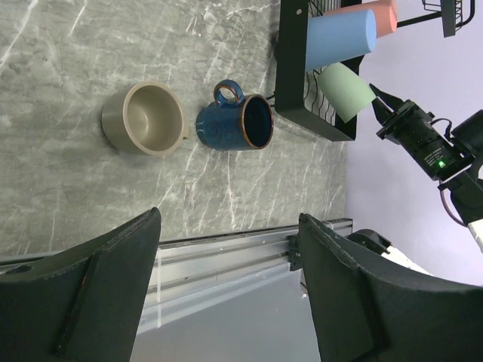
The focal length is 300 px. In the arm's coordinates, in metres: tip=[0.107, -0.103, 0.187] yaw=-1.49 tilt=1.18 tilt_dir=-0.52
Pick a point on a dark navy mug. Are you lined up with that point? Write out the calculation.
Dark navy mug: at (238, 124)
Going straight down, the gripper lands at: (67, 199)
Gap right in the image: about 0.143 m
Gap up in the image: about 0.079 m
Image right, in the arm's axes = (cos(yaw), sin(yaw)) = (cos(-1.49), sin(-1.49)) = (0.081, -0.997)
Image up, in the arm's axes = (-sin(yaw), cos(yaw)) = (0.997, 0.081)
Move = gap right * image right + gap up * image up = 0.143 * (0.081, -0.997) + 0.079 * (0.997, 0.081) = (0.090, -0.136) m
New position = tip + move = (0.107, -0.103) + (0.090, -0.136) = (0.197, -0.239) m
Distance to move = sqrt(0.090^2 + (-0.136)^2) = 0.163 m
Lined up (within 0.02 m)? 0.163 >= 0.02, so no
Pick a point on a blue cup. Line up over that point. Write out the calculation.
Blue cup: at (341, 37)
Going straight down, the gripper lands at: (67, 199)
Gap right in the image: about 0.326 m
Gap up in the image: about 0.231 m
Image right, in the arm's axes = (cos(yaw), sin(yaw)) = (cos(-1.49), sin(-1.49)) = (0.081, -0.997)
Image up, in the arm's axes = (-sin(yaw), cos(yaw)) = (0.997, 0.081)
Move = gap right * image right + gap up * image up = 0.326 * (0.081, -0.997) + 0.231 * (0.997, 0.081) = (0.257, -0.306) m
New position = tip + move = (0.107, -0.103) + (0.257, -0.306) = (0.364, -0.409) m
Distance to move = sqrt(0.257^2 + (-0.306)^2) = 0.400 m
Already lined up (within 0.02 m)? 0.400 >= 0.02, so no
